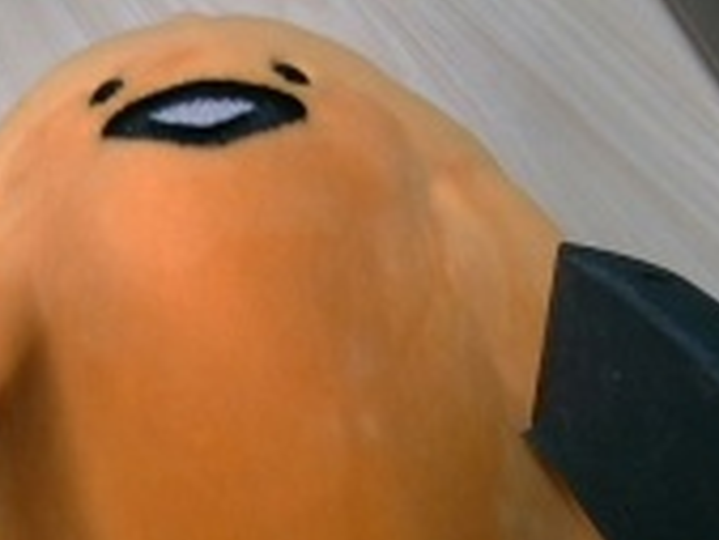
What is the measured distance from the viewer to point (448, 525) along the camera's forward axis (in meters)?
0.099

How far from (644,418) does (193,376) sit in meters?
0.041

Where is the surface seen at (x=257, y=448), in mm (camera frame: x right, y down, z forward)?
(-10, 18, 92)

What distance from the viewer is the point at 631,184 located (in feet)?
0.819

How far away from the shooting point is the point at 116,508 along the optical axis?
3.58 inches

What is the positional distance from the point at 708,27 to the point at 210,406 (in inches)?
9.04

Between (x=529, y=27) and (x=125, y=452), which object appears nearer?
(x=125, y=452)

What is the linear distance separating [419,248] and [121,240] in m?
0.036

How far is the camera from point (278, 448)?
9.3 cm

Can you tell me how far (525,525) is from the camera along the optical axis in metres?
0.104

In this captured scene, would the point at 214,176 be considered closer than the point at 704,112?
Yes

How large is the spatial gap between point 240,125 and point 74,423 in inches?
1.61

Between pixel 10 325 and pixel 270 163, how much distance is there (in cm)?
3.6

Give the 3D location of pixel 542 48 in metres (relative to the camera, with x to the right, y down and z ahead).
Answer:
(0.051, -0.064, 0.278)

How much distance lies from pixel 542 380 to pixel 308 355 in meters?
0.027

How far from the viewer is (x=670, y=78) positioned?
10.73 inches

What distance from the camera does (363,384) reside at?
0.098m

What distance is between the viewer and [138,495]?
0.091 meters

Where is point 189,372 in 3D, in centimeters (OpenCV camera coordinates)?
(-1.7, 1.0, 9.3)

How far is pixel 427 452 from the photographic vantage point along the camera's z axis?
0.328 ft

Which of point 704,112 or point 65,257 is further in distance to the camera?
point 704,112
